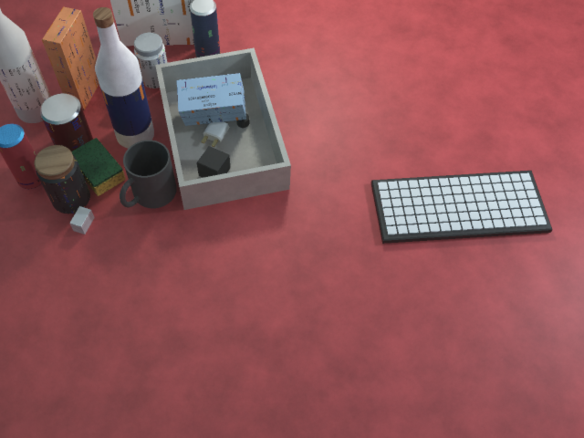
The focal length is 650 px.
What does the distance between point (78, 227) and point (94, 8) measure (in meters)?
0.597

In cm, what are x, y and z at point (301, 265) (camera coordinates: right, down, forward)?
(1.6, 8.0, 112.7)

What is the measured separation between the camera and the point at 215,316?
42.19 inches

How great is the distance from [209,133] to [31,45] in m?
0.486

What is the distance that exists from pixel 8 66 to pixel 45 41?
79 mm

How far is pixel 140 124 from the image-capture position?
1200 millimetres

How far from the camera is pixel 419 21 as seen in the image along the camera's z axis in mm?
1457

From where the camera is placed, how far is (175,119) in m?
1.286

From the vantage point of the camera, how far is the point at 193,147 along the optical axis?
125.1cm

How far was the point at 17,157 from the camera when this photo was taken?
110.6cm

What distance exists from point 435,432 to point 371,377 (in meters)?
0.122

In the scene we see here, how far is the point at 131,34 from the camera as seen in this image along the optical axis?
1.365 m

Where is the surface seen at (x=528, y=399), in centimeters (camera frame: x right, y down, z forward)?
(36.5, 27.8, 102.0)

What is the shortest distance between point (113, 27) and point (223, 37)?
417 mm

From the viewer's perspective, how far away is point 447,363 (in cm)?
104.5

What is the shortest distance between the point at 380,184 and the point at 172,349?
1.570 feet

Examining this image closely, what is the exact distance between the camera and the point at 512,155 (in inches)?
49.89

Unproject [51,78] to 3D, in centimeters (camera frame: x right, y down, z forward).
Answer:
(-50.7, -29.6, 133.7)
